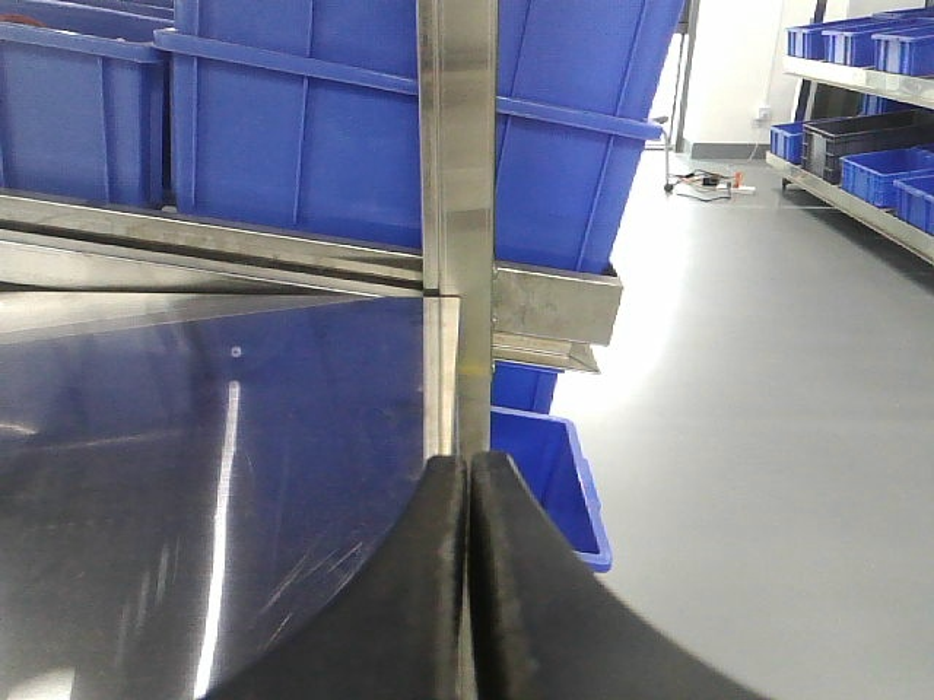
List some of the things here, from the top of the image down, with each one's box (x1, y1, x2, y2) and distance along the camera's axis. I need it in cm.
- blue plastic bin: [0, 0, 168, 207]; 68.2 cm
- blue plastic bin: [156, 0, 682, 273]; 70.3 cm
- metal shelf rack: [0, 0, 622, 456]; 73.6 cm
- blue plastic bin: [175, 0, 417, 77]; 66.4 cm
- blue plastic bin: [492, 408, 613, 572]; 129.5 cm

